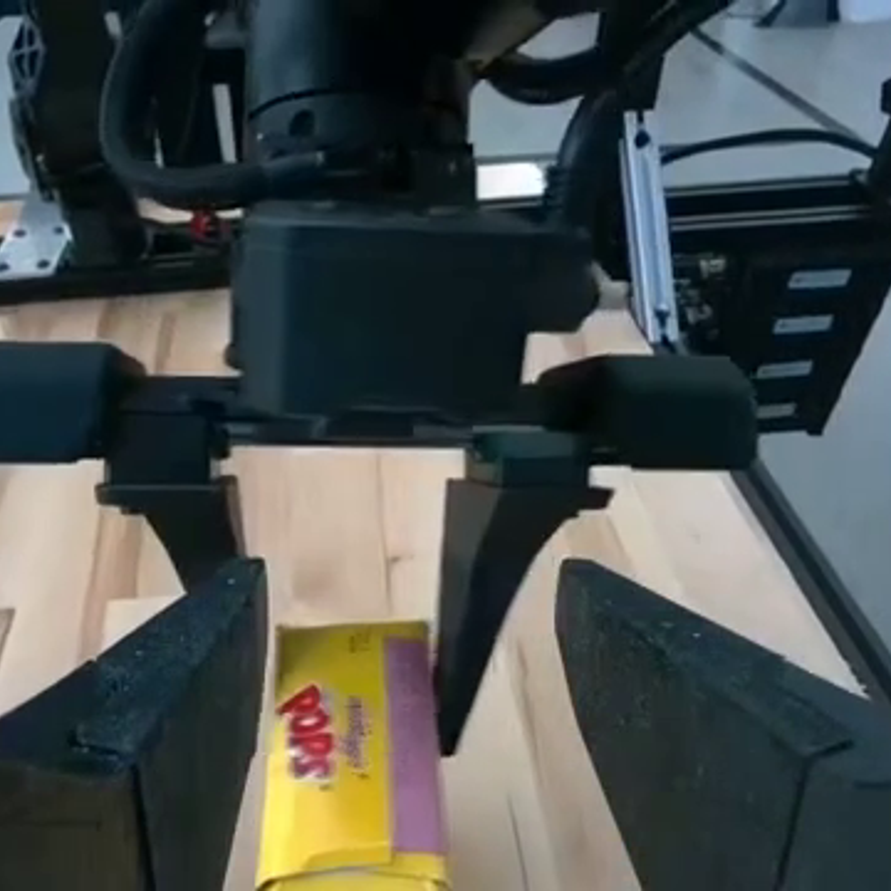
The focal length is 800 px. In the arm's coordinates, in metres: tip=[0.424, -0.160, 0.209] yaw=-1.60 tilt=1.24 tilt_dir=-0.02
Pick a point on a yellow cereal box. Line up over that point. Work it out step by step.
Yellow cereal box: pixel (352, 805)
Where the gripper would land: (397, 876)
Gap right in the image ≈ -0.008 m
Gap up in the image ≈ 0.015 m
Image right, in the arm's axes = (cos(yaw), sin(yaw)) = (cos(-1.60), sin(-1.60)) = (-0.029, -1.000)
Image up, in the arm's axes = (-sin(yaw), cos(yaw)) = (1.000, -0.029)
Move = gap right × image right + gap up × image up = -0.008 × (-0.029, -1.000) + 0.015 × (1.000, -0.029) = (0.015, 0.008) m
Goal = tip + move = (0.424, -0.160) + (0.015, 0.008) = (0.439, -0.152) m
Length of the move = √(0.015² + 0.008²) = 0.017 m
Lined up before moving (within 0.02 m)? 0.017 < 0.02, so yes
